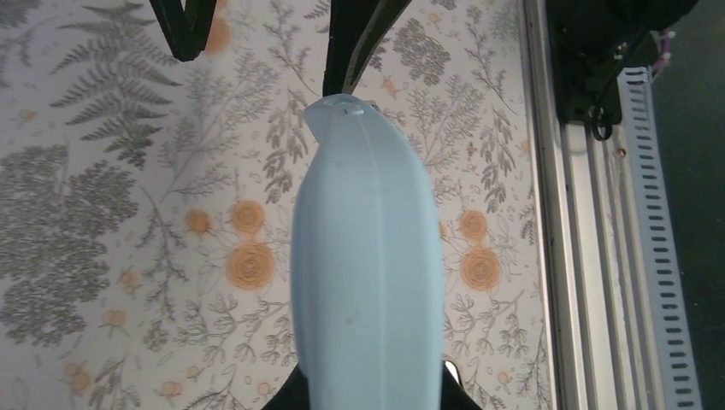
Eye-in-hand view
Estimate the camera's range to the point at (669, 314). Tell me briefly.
Around 35.8 cm.
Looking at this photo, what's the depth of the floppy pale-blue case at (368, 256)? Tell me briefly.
The depth is 6.3 cm.
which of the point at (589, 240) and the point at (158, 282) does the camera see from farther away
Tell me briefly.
The point at (589, 240) lies farther out.
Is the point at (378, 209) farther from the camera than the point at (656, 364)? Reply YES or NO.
NO
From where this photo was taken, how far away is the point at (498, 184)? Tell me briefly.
36.0 cm, roughly.
